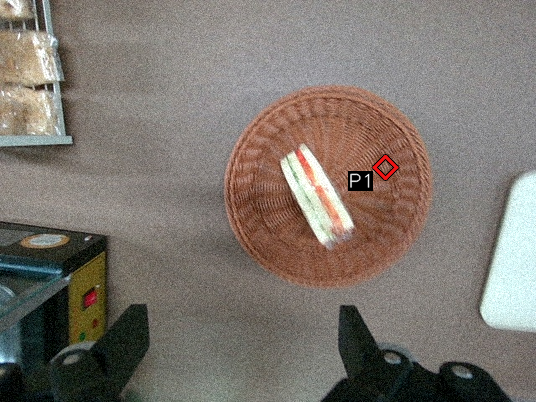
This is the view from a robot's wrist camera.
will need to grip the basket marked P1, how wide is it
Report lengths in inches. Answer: 11.5 inches.
